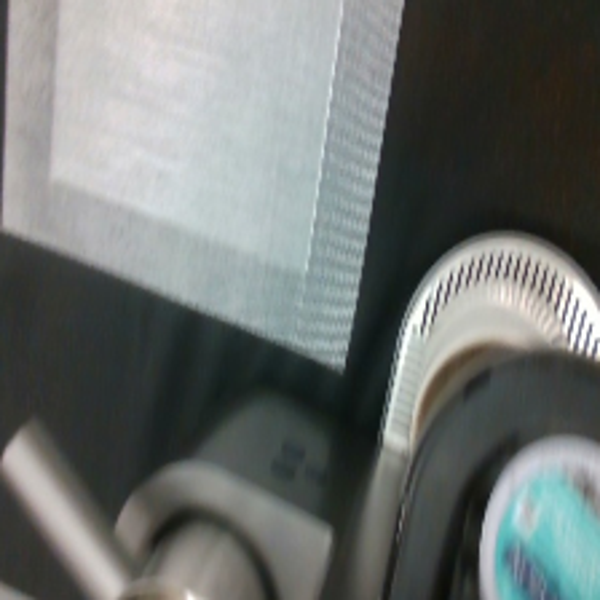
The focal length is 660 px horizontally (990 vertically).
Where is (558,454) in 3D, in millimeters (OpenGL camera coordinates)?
(75, -31, -200)

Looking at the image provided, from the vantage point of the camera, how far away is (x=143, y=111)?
52.1cm

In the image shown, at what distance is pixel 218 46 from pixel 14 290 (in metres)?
0.24

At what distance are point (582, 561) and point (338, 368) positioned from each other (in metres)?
0.32

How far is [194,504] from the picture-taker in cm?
40.3

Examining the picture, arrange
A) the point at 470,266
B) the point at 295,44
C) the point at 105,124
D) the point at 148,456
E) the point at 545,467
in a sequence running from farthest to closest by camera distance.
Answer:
the point at 148,456 → the point at 105,124 → the point at 295,44 → the point at 470,266 → the point at 545,467

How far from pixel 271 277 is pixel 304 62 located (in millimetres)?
111

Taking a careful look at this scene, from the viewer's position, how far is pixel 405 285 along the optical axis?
1.587 ft

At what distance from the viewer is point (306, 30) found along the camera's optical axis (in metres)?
0.48

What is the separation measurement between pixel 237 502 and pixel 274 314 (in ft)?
0.47

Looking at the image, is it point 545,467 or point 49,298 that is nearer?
point 545,467

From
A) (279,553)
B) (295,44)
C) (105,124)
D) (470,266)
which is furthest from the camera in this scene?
(105,124)

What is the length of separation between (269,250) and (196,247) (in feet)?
0.20

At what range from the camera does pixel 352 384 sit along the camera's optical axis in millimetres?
506

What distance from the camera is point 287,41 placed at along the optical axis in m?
0.48

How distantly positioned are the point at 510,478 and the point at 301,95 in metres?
0.32

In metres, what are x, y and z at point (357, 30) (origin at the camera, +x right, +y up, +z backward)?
(0.034, 0.128, -0.468)

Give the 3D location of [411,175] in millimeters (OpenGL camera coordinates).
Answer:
(73, 60, -472)

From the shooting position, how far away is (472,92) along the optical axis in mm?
452

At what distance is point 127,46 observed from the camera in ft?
1.69

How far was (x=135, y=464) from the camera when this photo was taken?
22.52 inches

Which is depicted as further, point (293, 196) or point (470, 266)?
point (293, 196)

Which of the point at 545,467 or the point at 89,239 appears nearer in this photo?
the point at 545,467
